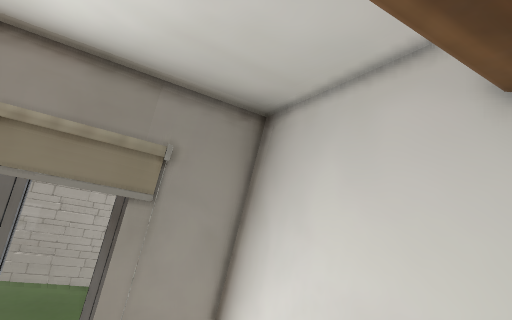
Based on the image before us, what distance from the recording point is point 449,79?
320mm

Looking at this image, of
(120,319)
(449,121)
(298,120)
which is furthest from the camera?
(120,319)

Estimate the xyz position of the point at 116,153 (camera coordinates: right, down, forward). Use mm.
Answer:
(-503, -23, 797)

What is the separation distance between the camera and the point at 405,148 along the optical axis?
13.96 inches

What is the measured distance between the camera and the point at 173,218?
882mm

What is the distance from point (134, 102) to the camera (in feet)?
2.725

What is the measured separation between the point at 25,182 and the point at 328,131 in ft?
4.060

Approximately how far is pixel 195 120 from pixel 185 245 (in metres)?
0.511

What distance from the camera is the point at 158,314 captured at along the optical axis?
2.844 ft

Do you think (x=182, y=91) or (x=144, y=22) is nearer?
(x=144, y=22)

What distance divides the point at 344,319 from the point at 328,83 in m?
0.509

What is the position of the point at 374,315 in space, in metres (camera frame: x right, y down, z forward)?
(0.177, 0.233, 0.331)

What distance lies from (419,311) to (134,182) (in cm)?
85.6

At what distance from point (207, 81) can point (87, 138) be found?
461 millimetres

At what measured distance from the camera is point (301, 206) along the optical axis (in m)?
0.577

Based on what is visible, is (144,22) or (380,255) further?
(144,22)

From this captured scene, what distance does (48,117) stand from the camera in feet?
2.303

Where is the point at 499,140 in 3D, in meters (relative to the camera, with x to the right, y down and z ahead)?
(0.278, -0.022, 0.252)

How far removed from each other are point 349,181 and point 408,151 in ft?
0.407

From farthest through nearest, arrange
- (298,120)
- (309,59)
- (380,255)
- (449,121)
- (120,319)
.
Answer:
(120,319), (298,120), (309,59), (380,255), (449,121)

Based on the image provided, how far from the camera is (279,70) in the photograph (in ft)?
1.864

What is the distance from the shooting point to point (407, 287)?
0.300 metres

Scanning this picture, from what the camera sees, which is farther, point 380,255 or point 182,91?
point 182,91
